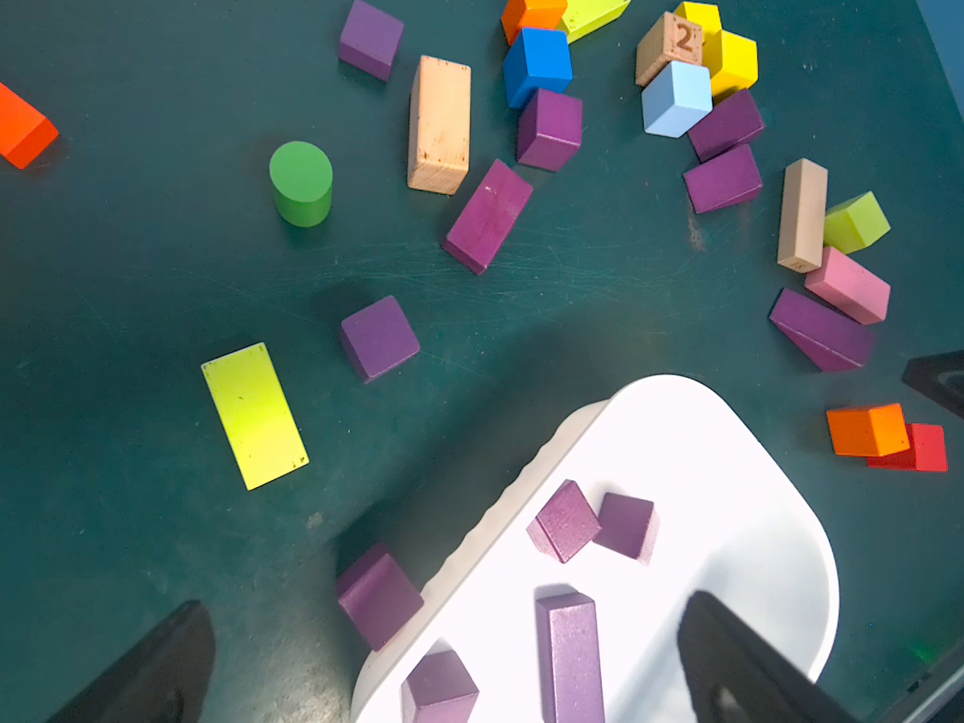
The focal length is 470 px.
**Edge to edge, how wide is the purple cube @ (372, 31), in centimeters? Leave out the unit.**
3.1

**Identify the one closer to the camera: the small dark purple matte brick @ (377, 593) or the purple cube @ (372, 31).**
small dark purple matte brick

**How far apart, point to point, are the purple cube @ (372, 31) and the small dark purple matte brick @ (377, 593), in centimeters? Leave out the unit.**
27.1

